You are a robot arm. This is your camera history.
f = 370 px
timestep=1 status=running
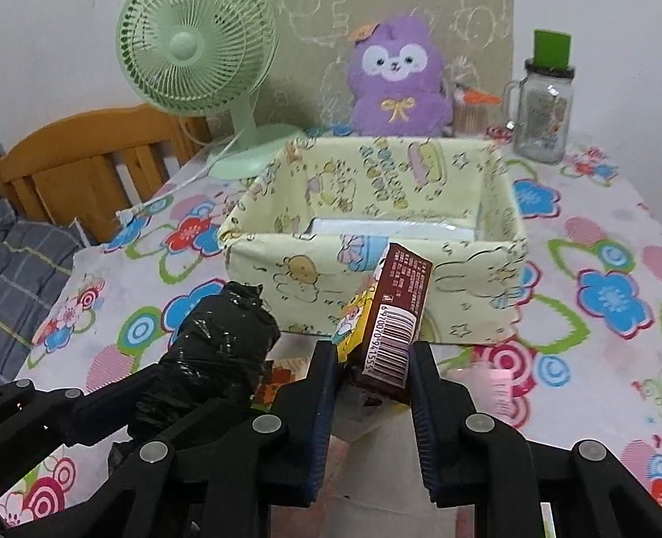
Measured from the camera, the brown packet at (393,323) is 127 mm away.
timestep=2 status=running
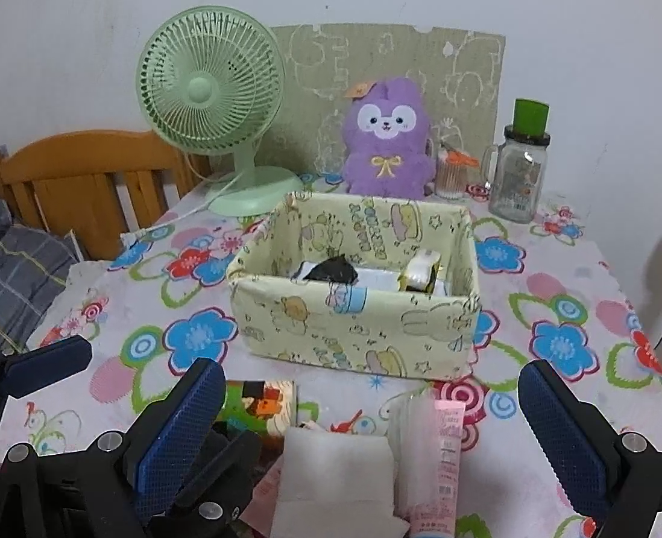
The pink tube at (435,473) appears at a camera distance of 214 mm.
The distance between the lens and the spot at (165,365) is 340 mm.
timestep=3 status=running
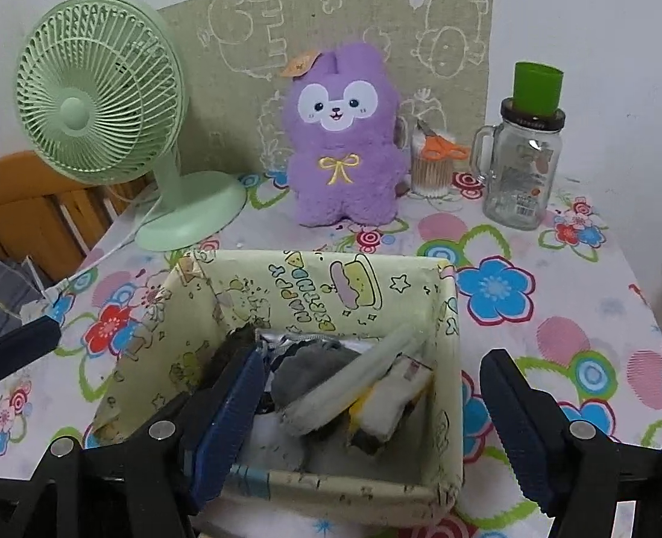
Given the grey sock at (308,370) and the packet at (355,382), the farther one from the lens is the grey sock.
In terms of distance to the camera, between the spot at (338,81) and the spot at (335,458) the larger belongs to the spot at (338,81).
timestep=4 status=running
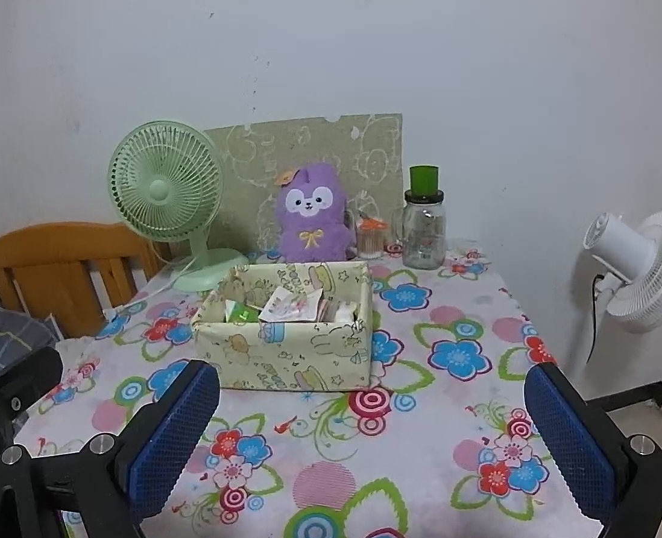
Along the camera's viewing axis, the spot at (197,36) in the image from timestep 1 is 350 mm out.
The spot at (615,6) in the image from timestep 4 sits 509 mm from the camera.
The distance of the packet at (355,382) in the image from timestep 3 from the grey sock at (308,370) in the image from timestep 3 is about 49 mm.
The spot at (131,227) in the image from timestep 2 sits 904 mm from the camera.
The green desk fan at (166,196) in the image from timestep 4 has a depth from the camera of 570 mm.
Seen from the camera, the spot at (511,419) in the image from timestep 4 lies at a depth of 339 mm.
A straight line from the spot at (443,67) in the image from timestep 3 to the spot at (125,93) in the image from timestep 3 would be 375 mm long.
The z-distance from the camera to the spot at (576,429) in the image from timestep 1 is 191 mm.
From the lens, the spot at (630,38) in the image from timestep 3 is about 305 mm away.
